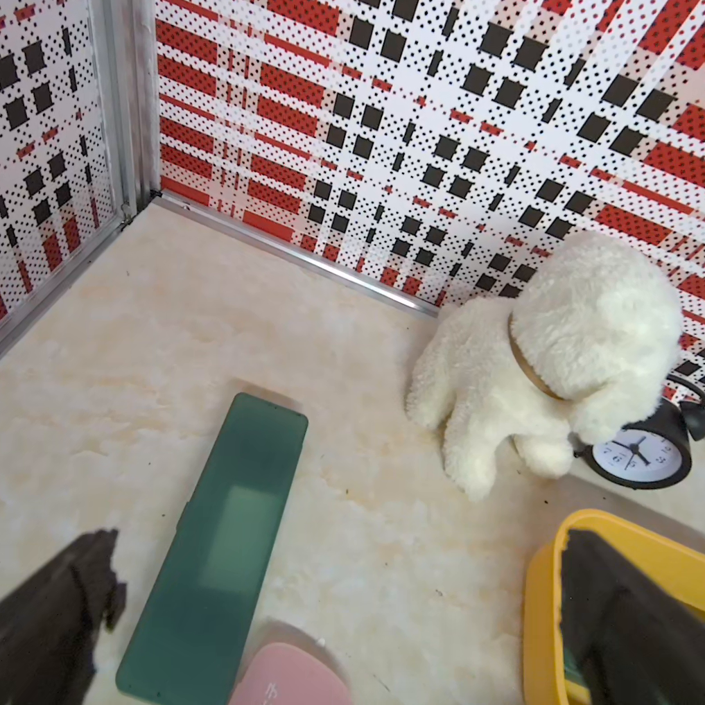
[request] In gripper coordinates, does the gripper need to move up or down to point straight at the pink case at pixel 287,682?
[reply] down
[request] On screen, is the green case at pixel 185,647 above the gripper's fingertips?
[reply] no
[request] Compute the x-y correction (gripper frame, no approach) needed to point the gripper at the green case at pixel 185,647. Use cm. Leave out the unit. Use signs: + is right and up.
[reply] -9.3, -22.9
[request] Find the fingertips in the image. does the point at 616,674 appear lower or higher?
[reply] lower
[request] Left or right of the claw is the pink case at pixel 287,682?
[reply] left
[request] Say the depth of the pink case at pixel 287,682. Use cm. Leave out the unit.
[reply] 29.9
